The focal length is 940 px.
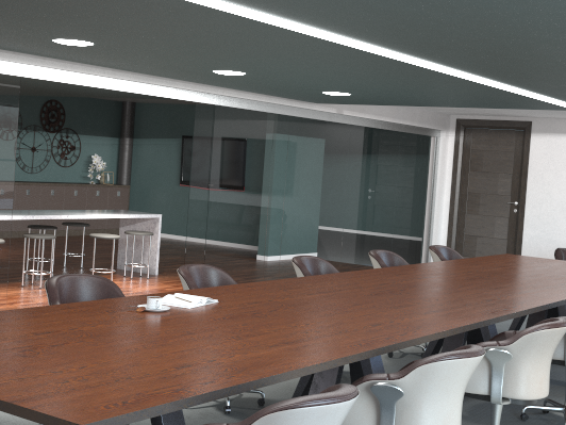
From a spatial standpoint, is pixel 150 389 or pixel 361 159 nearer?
pixel 150 389

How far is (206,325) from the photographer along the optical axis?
388 cm

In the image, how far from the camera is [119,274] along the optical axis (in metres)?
10.6

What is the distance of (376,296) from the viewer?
5.14 m

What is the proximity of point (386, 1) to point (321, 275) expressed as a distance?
2.64 metres

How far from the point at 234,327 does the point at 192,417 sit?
4.54 ft

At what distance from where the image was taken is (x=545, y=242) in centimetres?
1215

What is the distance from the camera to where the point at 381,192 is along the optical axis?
38.0 ft

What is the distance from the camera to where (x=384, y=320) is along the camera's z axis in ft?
14.3

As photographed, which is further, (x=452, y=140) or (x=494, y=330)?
(x=452, y=140)

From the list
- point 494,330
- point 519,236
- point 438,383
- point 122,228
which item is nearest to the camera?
point 438,383

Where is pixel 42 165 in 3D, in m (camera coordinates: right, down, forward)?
(-3.77, -0.73, 14.62)

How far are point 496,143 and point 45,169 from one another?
22.6ft

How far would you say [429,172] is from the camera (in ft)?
41.5

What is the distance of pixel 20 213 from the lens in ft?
30.6

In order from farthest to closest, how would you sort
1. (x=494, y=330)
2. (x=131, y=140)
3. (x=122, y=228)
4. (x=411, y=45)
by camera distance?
(x=131, y=140), (x=122, y=228), (x=494, y=330), (x=411, y=45)

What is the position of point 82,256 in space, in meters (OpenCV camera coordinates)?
(-2.33, 0.51, 10.90)

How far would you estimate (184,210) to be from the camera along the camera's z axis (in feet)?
50.6

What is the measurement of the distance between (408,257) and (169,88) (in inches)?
206

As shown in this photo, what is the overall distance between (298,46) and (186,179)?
33.8 feet

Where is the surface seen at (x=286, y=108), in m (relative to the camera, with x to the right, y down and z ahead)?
(0.04, -1.07, 9.64)

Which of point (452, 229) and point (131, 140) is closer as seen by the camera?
point (452, 229)

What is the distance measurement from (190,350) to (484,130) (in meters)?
9.88
